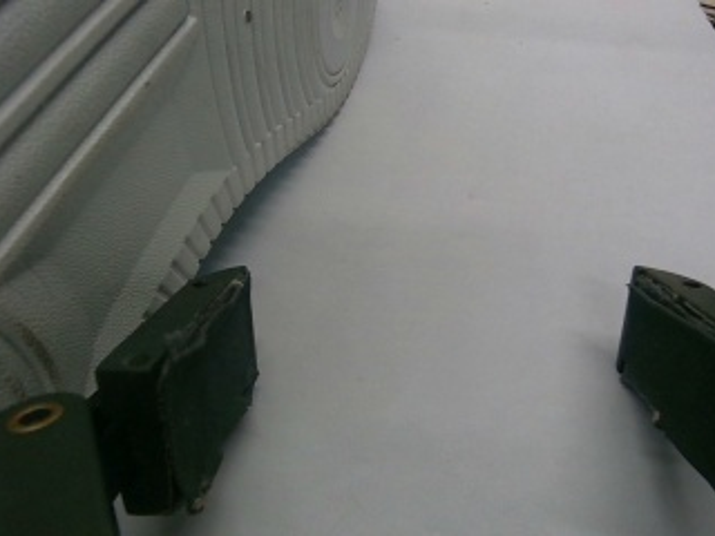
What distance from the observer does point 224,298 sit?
3.08 inches

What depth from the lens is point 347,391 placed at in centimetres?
10.1

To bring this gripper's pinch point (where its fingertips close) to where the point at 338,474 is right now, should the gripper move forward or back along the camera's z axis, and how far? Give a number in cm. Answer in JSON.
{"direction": "back", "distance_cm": 2.1}

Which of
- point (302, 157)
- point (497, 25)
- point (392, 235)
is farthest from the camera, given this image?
point (497, 25)

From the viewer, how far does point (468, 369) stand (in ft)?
0.33

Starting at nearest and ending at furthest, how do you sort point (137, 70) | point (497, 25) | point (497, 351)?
point (137, 70) → point (497, 351) → point (497, 25)

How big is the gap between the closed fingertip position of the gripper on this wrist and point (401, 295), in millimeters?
8

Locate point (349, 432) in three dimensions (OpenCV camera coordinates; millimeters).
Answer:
(-1, 32, 95)

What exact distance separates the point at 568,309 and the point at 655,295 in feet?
0.11

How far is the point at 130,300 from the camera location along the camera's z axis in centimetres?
9.4

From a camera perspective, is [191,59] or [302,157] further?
[302,157]

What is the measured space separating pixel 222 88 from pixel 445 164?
67mm

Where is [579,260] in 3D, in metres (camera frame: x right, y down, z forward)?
(0.055, -0.002, 0.117)

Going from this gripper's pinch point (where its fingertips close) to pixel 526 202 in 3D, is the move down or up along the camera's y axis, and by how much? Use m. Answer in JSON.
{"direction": "up", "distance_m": 0.025}

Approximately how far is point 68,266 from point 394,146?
0.10m

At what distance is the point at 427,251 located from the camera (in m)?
0.12

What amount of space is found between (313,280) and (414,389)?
1.45 inches

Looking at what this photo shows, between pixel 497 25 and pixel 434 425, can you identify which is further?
pixel 497 25

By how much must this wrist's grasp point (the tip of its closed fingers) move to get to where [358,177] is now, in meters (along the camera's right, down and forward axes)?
(-0.017, -0.032, 0.029)

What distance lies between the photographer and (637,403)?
0.09 metres

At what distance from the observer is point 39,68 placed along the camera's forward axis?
2.69 inches

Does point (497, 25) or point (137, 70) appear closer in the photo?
point (137, 70)

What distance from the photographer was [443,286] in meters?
0.12

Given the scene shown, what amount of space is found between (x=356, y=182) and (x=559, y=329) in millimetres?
69

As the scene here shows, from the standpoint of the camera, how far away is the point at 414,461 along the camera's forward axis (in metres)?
0.09

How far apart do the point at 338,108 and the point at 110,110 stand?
0.291 feet

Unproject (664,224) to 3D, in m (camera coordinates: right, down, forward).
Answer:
(0.081, -0.012, 0.122)
